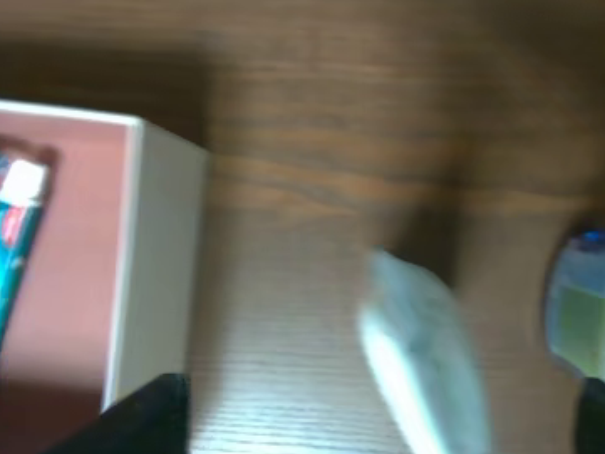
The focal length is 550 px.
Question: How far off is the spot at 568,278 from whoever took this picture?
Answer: Maybe 25.6 cm.

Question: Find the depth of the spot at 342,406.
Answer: Depth: 31.5 cm.

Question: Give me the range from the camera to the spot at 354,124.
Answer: Approximately 31.8 cm.

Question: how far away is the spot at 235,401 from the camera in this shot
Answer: 32.5 cm.

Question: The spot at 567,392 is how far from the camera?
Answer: 29.5 cm, roughly.

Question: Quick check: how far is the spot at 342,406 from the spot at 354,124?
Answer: Looks like 16.4 cm.

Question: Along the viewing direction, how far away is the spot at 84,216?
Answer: It's roughly 33.7 cm from the lens.

